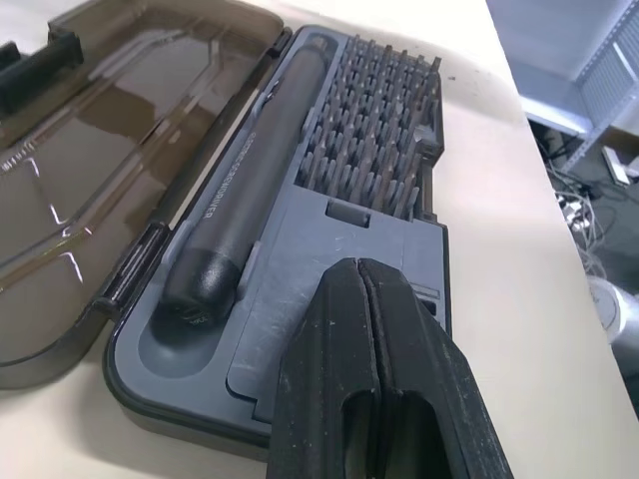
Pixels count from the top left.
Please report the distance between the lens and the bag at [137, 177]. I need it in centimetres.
I can't tell, because I don't see any bag.
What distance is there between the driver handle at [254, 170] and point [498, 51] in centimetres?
That's roughly 26.9 centimeters.
